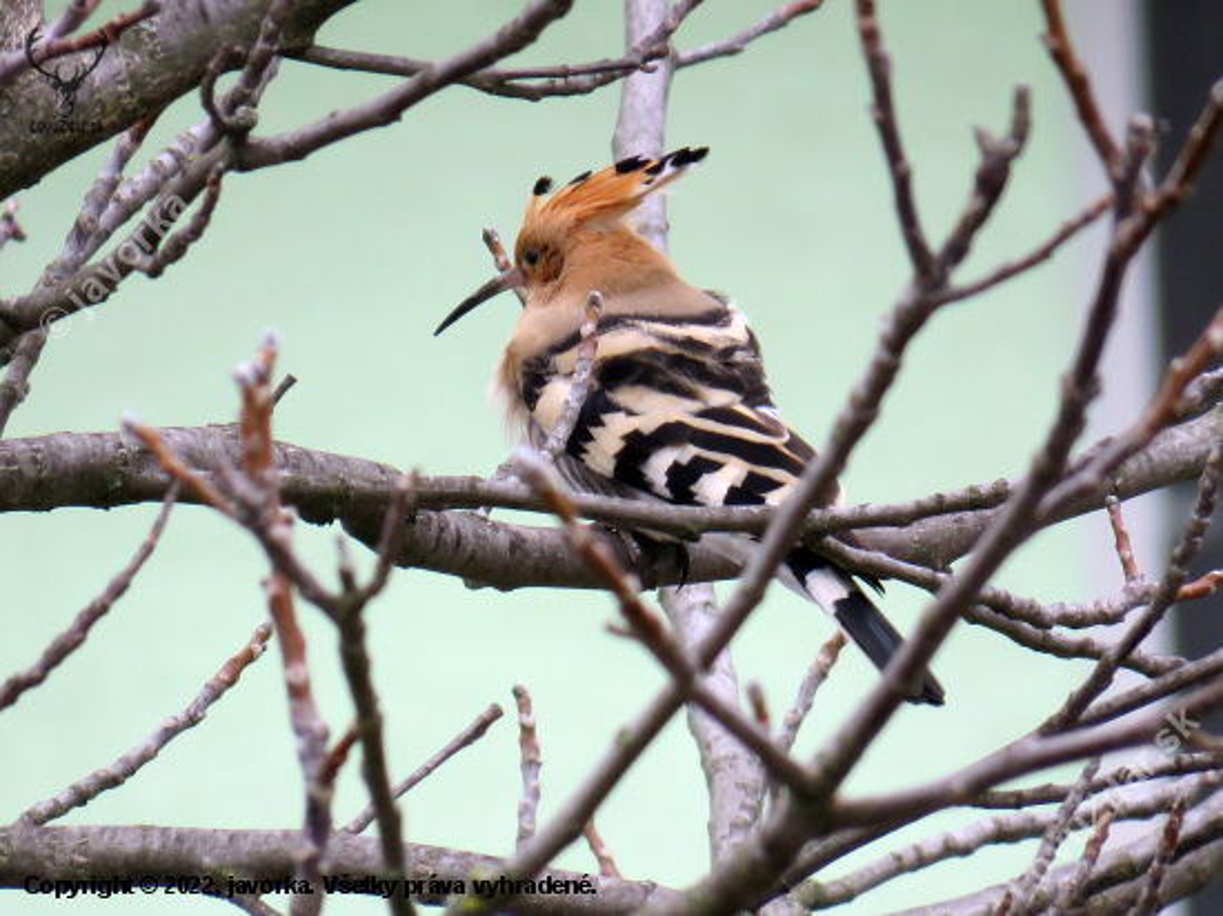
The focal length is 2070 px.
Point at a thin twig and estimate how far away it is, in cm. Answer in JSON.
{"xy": [154, 741], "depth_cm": 75.4}
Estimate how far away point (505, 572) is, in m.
0.827
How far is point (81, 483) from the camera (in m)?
0.716
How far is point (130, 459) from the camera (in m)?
0.719
